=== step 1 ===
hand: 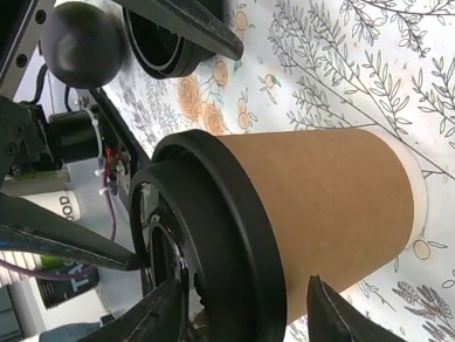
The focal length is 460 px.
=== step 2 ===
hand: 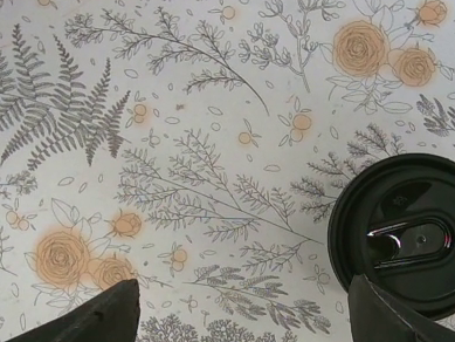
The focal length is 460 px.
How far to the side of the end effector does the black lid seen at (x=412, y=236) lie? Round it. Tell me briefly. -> I'd say 8 cm right.
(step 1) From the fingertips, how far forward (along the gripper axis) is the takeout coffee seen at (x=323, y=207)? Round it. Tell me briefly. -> The takeout coffee seen at (x=323, y=207) is 3 cm ahead.
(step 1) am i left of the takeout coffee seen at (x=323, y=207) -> yep
